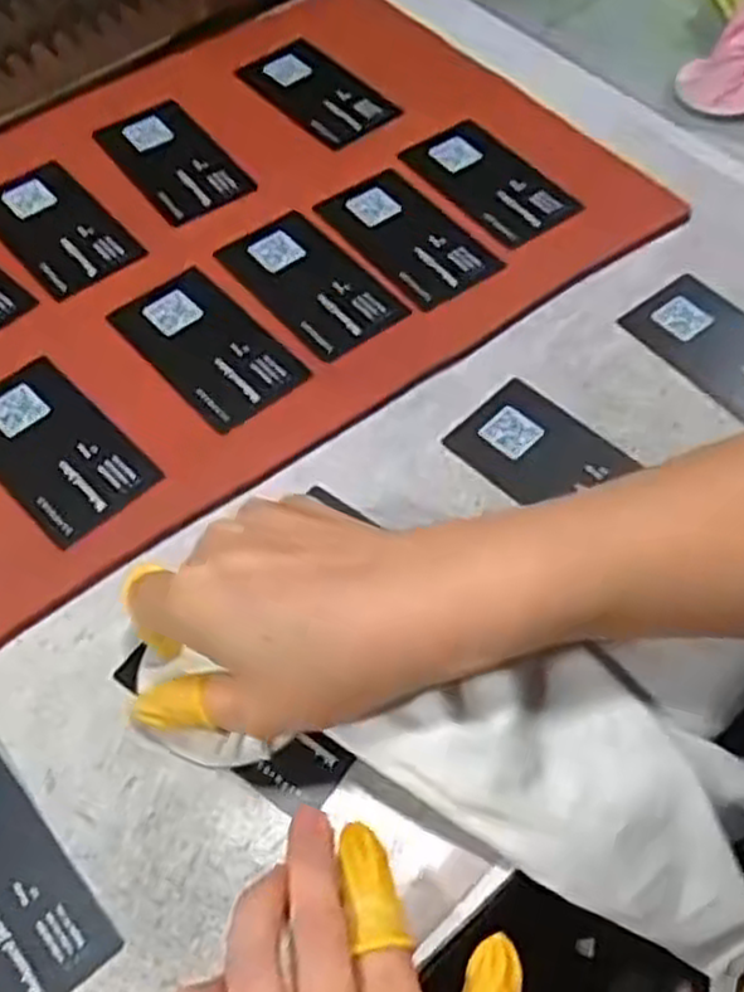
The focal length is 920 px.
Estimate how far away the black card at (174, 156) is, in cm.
46.8
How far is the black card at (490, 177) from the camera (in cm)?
45.6
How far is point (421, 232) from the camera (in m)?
0.43
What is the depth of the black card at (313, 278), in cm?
42.0
